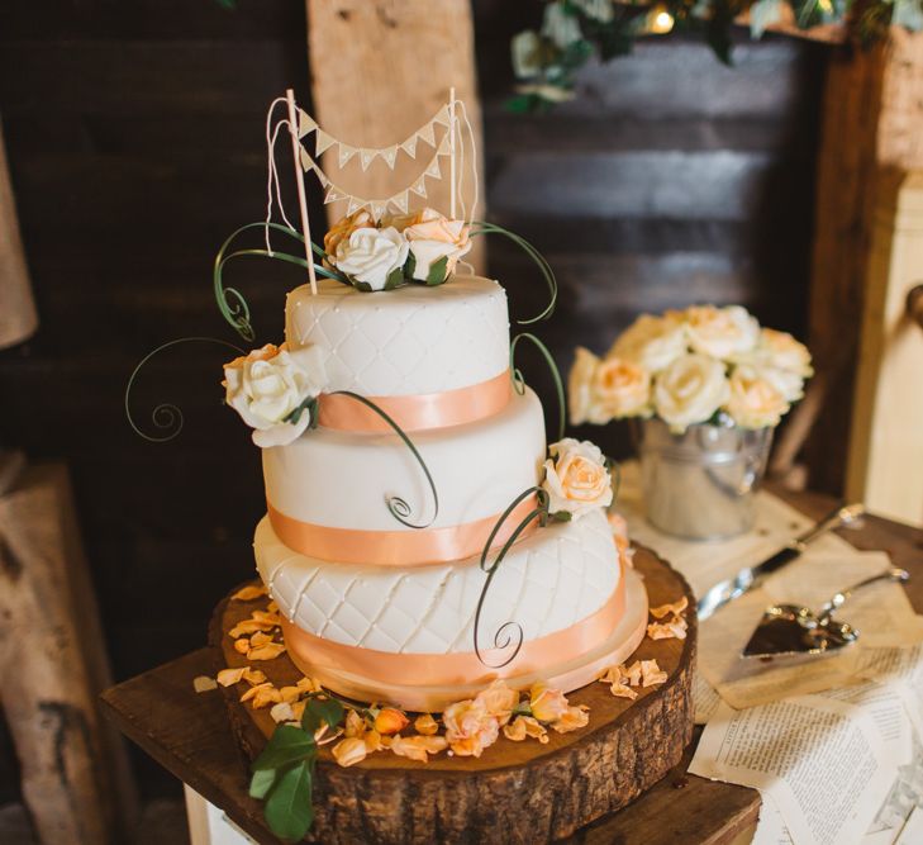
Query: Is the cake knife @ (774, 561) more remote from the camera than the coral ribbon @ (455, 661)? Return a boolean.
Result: True
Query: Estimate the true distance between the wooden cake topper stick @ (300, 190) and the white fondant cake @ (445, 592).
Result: 27.8 centimeters
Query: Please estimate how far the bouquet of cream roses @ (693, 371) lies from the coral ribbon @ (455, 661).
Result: 42.3 centimeters
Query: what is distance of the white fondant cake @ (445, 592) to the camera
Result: 89.9 centimeters
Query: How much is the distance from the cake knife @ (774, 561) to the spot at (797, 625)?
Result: 11.1 centimeters
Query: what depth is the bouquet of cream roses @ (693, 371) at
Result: 121.6 centimeters
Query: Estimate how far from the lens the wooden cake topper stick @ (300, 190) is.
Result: 88.9 centimeters
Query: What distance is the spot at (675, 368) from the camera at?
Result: 122.7 centimeters
